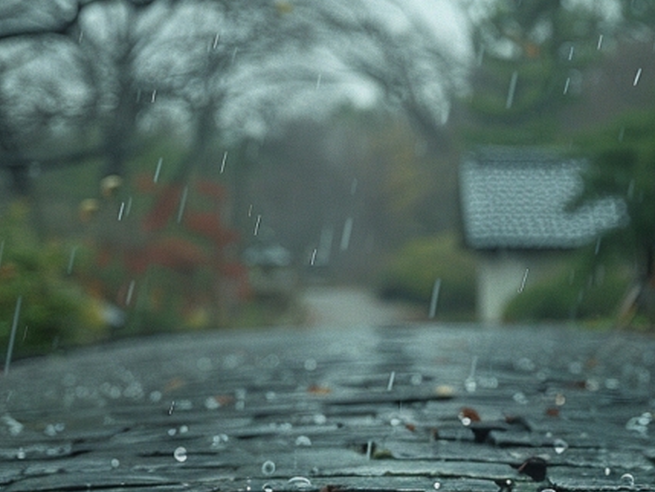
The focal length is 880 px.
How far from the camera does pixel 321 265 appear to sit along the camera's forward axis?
4854cm

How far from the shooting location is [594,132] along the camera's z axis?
1592 cm

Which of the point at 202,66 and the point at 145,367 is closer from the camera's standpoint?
the point at 145,367

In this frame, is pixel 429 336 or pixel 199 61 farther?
pixel 199 61

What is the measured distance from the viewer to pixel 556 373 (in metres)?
6.00

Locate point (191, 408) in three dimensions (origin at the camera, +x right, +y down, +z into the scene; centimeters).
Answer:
(-71, 86, 464)

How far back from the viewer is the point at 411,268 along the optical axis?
30.8 m

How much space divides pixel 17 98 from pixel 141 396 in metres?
9.24

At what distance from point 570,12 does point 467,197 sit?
10160 millimetres

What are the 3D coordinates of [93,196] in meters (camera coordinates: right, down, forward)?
(-7.51, -1.60, 28.32)

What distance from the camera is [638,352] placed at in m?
8.03

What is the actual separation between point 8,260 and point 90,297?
2.38m

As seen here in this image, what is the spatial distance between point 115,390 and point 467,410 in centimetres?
280

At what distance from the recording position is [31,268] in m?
12.2

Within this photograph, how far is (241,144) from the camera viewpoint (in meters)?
30.5

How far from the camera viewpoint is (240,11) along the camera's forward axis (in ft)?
41.0

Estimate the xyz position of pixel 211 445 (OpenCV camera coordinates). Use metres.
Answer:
(-0.46, 0.78, 3.46)

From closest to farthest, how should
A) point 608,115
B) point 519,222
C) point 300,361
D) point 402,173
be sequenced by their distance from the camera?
point 300,361 → point 519,222 → point 608,115 → point 402,173

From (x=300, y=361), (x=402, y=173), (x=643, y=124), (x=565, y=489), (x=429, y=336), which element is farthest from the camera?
(x=402, y=173)

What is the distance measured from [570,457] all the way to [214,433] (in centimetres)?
153

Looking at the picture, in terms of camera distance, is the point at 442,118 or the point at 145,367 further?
the point at 442,118

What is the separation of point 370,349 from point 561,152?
14395 millimetres

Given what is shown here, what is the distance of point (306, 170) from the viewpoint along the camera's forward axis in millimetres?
45145
